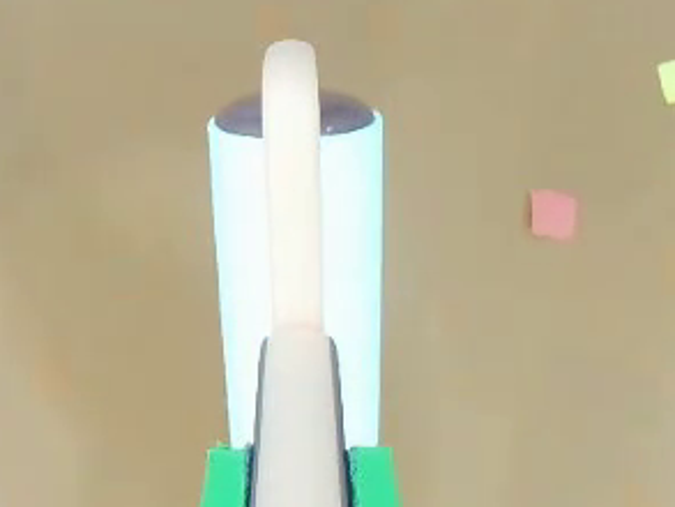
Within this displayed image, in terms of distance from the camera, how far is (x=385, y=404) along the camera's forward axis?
1.323 feet

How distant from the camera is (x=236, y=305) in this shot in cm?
19.8

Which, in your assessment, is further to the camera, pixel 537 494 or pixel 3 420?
pixel 537 494

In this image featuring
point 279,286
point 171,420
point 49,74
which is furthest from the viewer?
point 171,420

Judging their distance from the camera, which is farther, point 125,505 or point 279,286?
point 125,505

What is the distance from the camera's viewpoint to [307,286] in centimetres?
17.3

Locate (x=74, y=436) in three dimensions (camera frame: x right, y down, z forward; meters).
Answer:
(-0.129, 0.090, 0.391)

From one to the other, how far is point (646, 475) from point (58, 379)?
1.022ft

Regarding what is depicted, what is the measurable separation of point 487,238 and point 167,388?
169 mm

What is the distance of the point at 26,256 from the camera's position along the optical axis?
37.4cm

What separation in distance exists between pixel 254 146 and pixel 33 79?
0.740 ft

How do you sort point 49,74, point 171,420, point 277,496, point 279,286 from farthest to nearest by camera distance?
point 171,420
point 49,74
point 279,286
point 277,496

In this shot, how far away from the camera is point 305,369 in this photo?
159 millimetres

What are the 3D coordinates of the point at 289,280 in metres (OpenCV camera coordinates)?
(-0.010, 0.005, 0.173)

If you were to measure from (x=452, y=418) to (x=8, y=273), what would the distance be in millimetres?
227

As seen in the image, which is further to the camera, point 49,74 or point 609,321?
point 609,321

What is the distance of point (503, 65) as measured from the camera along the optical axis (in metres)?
0.380

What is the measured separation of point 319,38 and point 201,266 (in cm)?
11.8

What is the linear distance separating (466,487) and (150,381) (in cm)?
16.8

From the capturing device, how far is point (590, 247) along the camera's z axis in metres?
0.399

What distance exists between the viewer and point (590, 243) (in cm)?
39.8

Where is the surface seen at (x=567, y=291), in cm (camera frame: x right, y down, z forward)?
(11.4, 1.8, 40.1)

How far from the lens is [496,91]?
38.2cm
